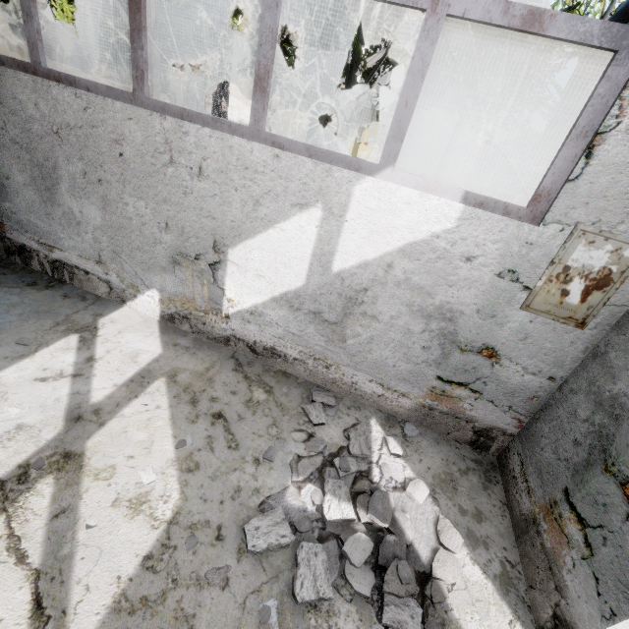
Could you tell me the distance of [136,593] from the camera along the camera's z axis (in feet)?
6.97

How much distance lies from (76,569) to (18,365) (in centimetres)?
232

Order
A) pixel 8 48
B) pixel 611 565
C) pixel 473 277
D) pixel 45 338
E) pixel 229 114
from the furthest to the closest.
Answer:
pixel 229 114 → pixel 8 48 → pixel 45 338 → pixel 473 277 → pixel 611 565

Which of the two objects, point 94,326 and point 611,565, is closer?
point 611,565

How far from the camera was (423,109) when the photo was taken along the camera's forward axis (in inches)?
822

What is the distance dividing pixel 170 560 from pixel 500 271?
3603 mm

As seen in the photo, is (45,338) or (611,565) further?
(45,338)

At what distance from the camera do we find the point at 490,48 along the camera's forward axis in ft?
21.9

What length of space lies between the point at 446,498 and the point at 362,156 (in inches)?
953

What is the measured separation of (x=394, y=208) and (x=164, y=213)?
264cm

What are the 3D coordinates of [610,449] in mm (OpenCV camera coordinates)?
(2282, 1041, 2422)

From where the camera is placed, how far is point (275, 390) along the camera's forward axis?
3.94m

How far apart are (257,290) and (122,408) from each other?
1894 mm

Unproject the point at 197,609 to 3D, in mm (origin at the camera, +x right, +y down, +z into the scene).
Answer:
(-794, 1997, 2127)

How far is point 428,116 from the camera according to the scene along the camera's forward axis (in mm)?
20969

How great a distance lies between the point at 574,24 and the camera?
213 centimetres

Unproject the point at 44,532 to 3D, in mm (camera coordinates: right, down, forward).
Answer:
(-1955, 1578, 2279)

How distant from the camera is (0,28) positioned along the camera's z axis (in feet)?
37.7

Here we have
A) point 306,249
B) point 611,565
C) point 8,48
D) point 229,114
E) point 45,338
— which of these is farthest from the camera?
point 229,114

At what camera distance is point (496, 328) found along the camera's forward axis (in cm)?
316

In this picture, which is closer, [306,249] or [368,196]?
[368,196]

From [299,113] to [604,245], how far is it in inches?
963

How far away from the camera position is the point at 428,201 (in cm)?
283
